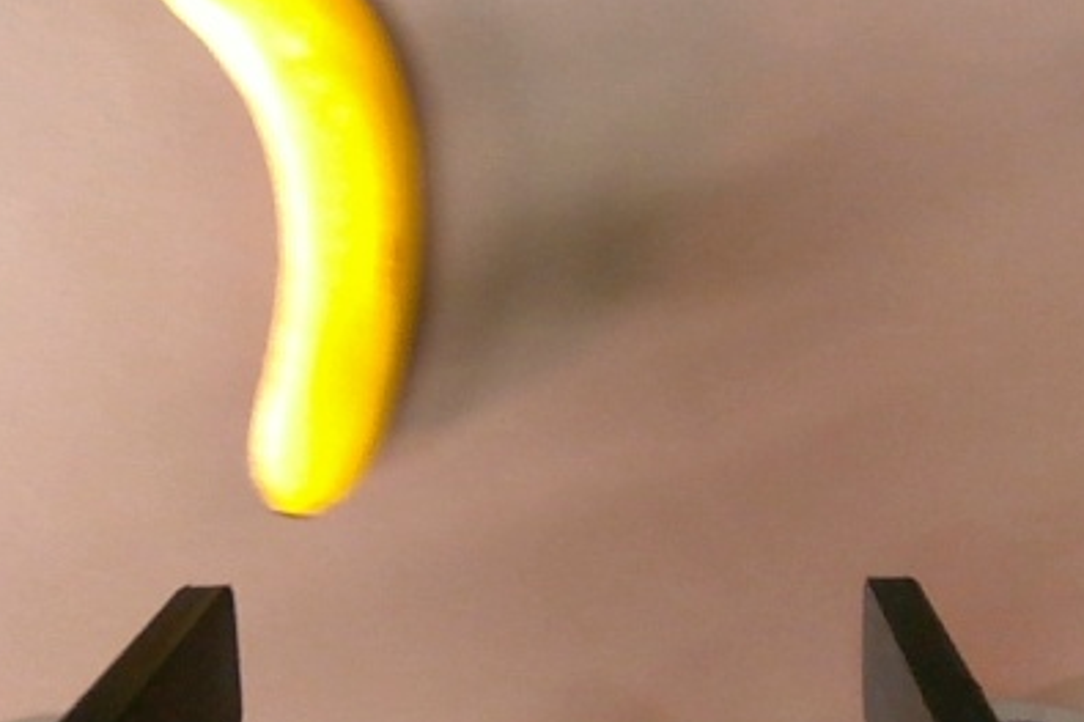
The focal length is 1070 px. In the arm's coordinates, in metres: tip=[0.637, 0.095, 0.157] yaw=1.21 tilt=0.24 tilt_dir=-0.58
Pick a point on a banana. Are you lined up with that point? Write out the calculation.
Banana: pixel (308, 193)
Where the gripper would land: (617, 233)
Error right in the image: about -0.081 m
Error up in the image: about 0.023 m
Image right, in the arm's axes = (cos(yaw), sin(yaw)) = (cos(1.21), sin(1.21)) = (0.353, 0.936)
Image up, in the arm's axes = (-sin(yaw), cos(yaw)) = (-0.936, 0.353)
Move = error right * image right + error up * image up = -0.081 * (0.353, 0.936) + 0.023 * (-0.936, 0.353) = (-0.050, -0.068) m
New position = tip + move = (0.637, 0.095) + (-0.050, -0.068) = (0.587, 0.027) m
Length of the move = sqrt((-0.050)^2 + (-0.068)^2) = 0.084 m
Lined up (within 0.02 m)? 0.084 >= 0.02, so no
